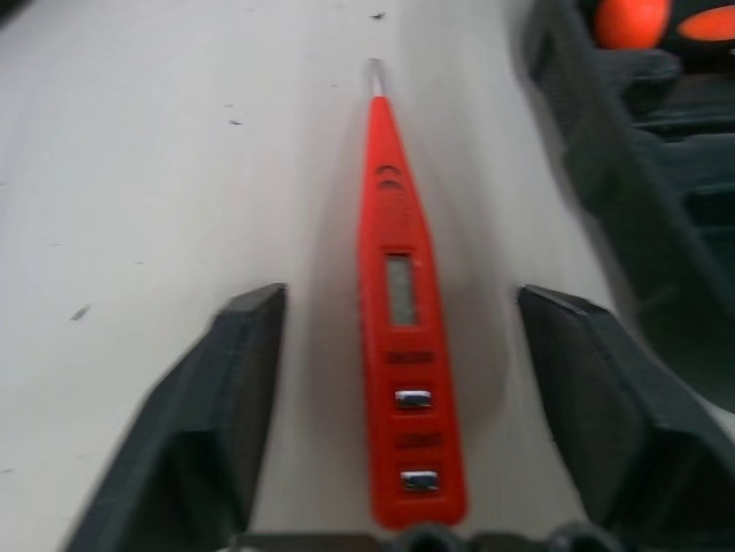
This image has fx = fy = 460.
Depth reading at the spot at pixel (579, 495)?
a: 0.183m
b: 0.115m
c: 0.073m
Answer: c: 0.073m
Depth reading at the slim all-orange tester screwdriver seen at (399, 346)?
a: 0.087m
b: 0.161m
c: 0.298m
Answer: a: 0.087m
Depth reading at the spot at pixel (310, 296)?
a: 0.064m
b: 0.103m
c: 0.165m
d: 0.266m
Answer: b: 0.103m
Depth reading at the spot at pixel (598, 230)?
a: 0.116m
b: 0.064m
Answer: a: 0.116m
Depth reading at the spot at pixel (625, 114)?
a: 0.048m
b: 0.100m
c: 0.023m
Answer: b: 0.100m
